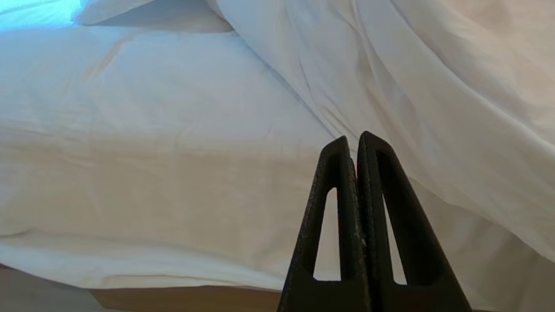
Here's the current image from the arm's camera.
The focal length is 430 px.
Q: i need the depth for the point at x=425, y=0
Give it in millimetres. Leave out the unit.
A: 265
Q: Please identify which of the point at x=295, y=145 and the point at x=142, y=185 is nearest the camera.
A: point at x=295, y=145
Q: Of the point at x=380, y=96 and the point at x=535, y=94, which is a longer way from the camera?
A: point at x=380, y=96
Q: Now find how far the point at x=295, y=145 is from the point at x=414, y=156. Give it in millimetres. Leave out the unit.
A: 138
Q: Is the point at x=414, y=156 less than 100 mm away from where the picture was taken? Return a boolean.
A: False
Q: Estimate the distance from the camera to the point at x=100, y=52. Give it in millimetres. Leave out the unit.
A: 588
